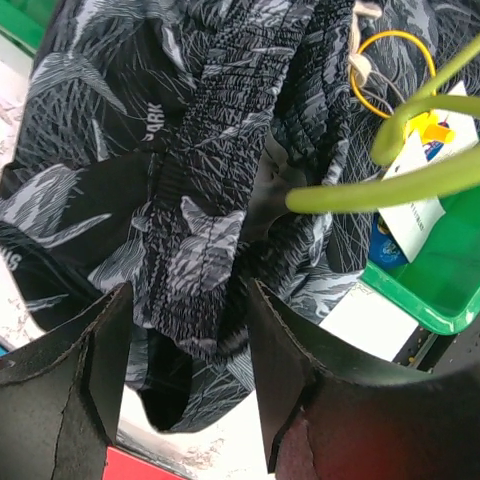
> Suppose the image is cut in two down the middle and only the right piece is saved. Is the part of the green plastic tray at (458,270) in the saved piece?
Yes
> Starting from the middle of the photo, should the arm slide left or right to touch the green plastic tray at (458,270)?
Right
